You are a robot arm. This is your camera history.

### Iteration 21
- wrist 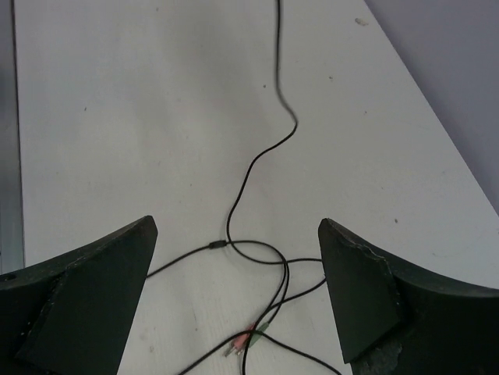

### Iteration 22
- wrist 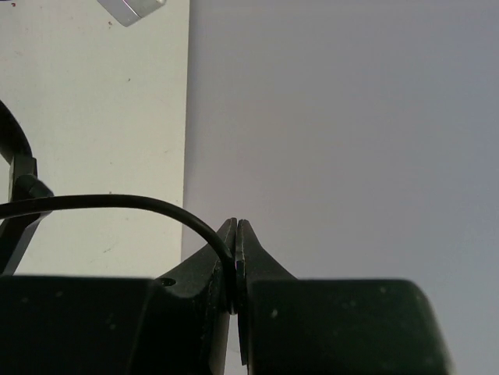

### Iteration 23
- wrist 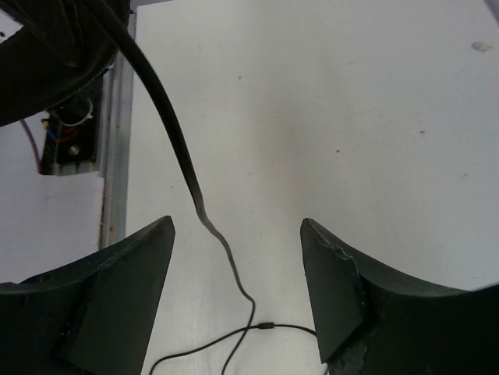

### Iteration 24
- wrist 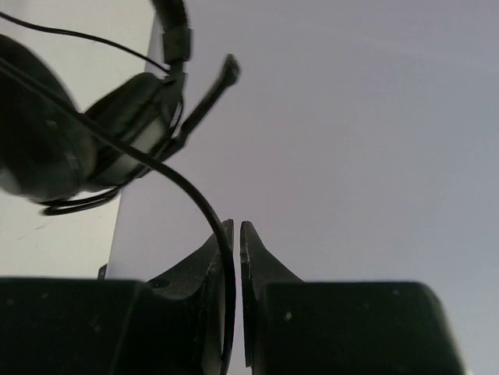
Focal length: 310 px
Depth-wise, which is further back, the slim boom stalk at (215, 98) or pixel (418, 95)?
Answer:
Of the pair the slim boom stalk at (215, 98) and pixel (418, 95), the one farther out is pixel (418, 95).
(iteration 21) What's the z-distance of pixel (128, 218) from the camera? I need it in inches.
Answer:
Along the camera's viewing axis, pixel (128, 218) is 14.2 inches out.
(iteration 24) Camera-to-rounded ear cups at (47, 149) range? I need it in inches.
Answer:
The image puts the rounded ear cups at (47, 149) at a depth of 6.3 inches.
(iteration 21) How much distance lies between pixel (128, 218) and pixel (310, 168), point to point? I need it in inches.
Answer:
The distance separating pixel (128, 218) and pixel (310, 168) is roughly 10.5 inches.
